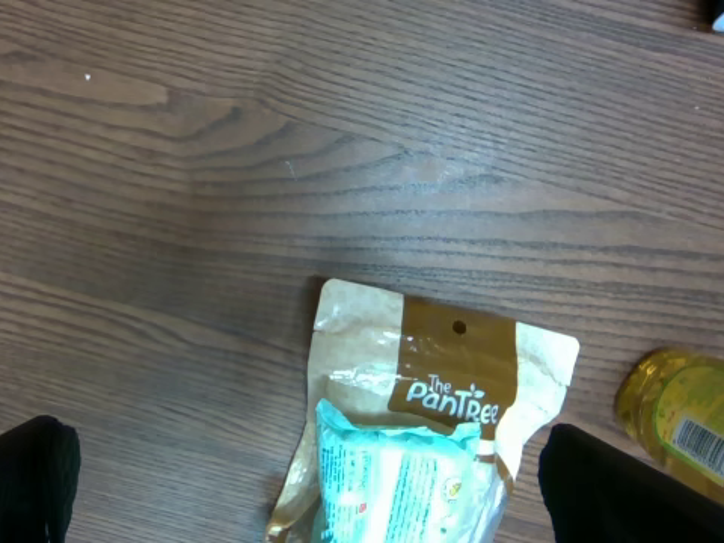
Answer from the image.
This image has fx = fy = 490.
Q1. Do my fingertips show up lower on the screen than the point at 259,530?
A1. No.

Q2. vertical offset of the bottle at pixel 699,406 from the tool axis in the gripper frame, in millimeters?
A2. Down: 87 millimetres.

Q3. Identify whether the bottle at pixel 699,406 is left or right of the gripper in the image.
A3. Right.

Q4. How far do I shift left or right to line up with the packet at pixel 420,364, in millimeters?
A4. Right: 59 millimetres.

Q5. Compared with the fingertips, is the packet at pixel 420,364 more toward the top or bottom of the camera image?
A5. Top.

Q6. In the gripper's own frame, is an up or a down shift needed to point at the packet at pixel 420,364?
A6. Down.

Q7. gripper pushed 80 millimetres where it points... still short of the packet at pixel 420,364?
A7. Yes.

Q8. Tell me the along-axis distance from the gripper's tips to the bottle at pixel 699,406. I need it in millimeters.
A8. Approx. 110 millimetres.

